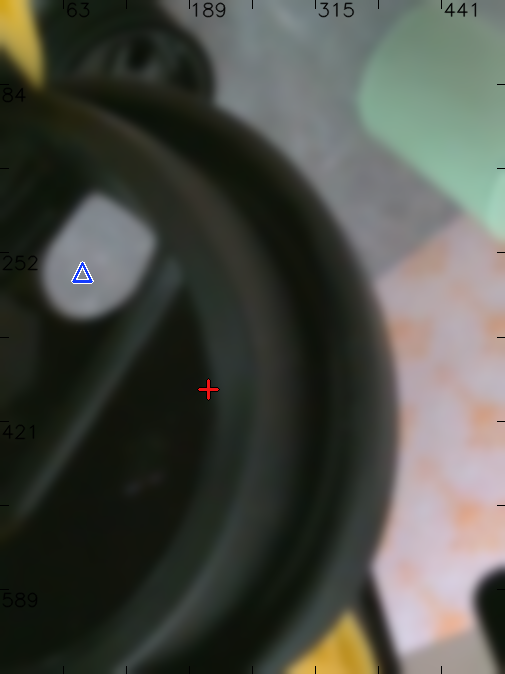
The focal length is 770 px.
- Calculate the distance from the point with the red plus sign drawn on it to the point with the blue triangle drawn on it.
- 0.458 m
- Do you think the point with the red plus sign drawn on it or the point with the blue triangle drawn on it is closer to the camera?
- The point with the red plus sign drawn on it
